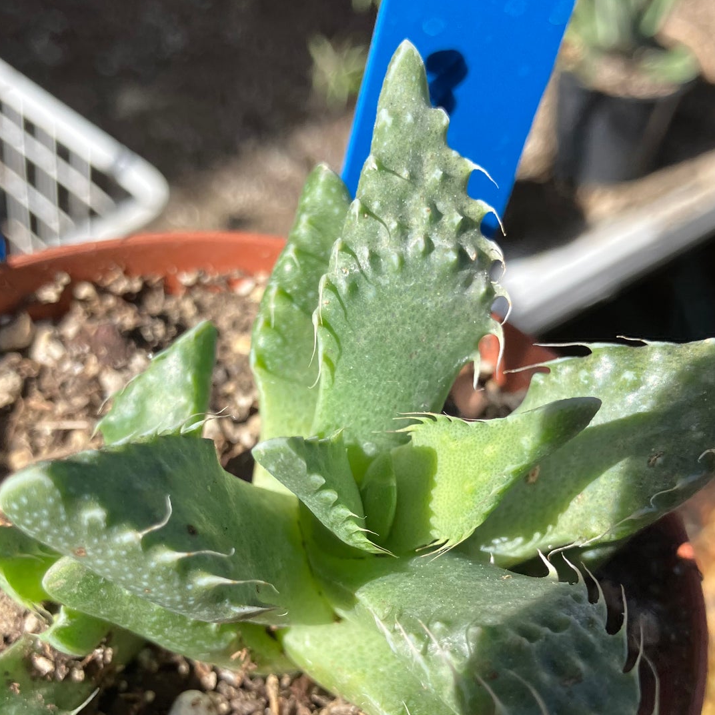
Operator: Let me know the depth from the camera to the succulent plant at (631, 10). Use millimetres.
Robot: About 950 mm
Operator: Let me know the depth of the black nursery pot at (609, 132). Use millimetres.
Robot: About 910 mm
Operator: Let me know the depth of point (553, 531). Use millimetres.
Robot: About 489 mm
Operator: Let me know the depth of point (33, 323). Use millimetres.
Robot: About 602 mm
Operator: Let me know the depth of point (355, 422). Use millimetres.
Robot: About 495 mm
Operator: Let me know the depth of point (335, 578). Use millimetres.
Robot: About 495 mm
